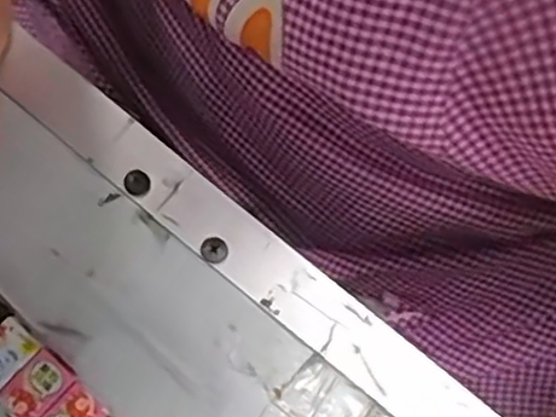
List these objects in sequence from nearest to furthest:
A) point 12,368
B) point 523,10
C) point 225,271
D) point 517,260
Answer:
point 523,10, point 12,368, point 225,271, point 517,260

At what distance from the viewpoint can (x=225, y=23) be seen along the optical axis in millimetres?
236

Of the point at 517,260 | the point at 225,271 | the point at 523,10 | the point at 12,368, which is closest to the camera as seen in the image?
the point at 523,10

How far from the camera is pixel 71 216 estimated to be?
273 mm

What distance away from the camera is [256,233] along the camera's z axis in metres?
0.277

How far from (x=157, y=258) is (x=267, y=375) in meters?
0.059

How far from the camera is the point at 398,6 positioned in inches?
7.57

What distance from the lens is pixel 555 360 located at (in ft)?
1.085

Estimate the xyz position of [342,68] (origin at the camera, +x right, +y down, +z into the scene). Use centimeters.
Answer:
(1.7, -3.8, 20.7)

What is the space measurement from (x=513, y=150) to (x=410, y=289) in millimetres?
121

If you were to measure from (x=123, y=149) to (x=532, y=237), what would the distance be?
0.168 meters

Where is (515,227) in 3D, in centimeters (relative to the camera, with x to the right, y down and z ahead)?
(9.5, 0.9, 31.1)

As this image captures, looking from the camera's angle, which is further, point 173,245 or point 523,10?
point 173,245

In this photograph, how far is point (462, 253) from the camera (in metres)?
0.318

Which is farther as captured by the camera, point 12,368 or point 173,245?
point 173,245

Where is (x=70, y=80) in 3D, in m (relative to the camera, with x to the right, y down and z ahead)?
(-0.079, -0.049, 0.277)

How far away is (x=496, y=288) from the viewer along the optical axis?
321 mm

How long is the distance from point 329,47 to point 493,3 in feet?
0.142

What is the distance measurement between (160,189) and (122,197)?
0.58 inches

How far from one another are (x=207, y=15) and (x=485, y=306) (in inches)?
6.79

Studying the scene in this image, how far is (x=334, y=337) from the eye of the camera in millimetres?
270

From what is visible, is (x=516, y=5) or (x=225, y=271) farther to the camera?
(x=225, y=271)

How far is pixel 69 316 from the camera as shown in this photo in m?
0.263
